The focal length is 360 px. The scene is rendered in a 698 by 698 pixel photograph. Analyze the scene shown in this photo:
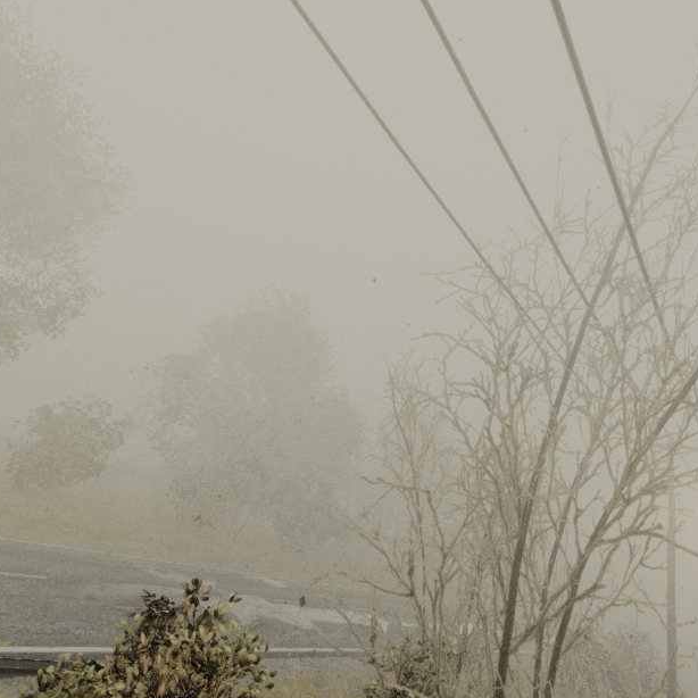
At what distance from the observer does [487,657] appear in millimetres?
6722

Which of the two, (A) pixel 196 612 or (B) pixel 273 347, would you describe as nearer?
(A) pixel 196 612

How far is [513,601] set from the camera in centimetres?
662

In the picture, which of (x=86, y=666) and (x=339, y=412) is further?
(x=339, y=412)

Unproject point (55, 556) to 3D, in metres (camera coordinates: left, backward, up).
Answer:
(10.10, -12.54, -7.14)

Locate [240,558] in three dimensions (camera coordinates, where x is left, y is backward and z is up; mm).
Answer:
(6213, -20920, -11997)

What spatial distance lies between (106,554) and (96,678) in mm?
12620

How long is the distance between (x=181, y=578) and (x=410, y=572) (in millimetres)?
12577

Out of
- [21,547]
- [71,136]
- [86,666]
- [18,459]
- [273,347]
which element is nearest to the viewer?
[86,666]

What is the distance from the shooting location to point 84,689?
458cm

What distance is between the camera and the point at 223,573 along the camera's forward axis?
17.1m

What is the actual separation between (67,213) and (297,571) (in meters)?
24.6

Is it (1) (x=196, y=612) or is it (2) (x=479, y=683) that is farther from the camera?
(2) (x=479, y=683)

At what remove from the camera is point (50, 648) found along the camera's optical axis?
8.05m

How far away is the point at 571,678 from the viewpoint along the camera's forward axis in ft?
53.5

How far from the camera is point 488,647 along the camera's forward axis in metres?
6.20

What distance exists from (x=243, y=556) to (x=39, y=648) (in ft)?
47.3

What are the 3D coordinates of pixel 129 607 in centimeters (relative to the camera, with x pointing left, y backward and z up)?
(648, -1078, -762)

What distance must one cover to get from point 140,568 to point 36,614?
548 centimetres

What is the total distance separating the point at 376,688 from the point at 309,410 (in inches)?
928

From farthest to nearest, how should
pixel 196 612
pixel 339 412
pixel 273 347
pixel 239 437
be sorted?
pixel 339 412
pixel 273 347
pixel 239 437
pixel 196 612

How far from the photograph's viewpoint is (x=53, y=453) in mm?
19790
